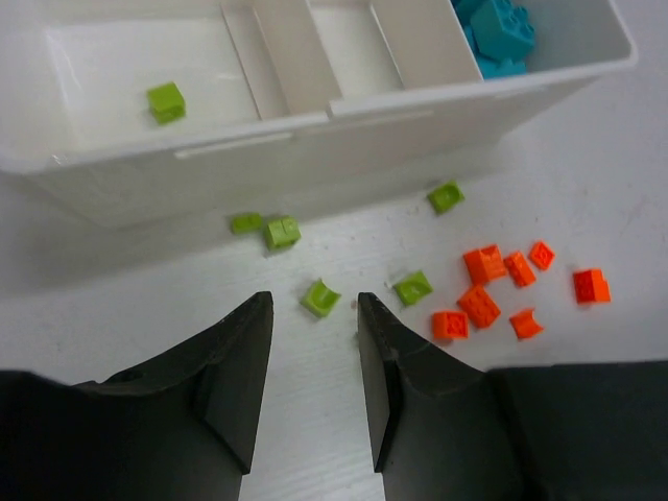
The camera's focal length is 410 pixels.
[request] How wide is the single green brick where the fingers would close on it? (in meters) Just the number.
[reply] 0.019
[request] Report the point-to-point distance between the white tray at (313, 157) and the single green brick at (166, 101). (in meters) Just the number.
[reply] 0.090
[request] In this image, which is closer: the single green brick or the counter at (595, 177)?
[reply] single green brick
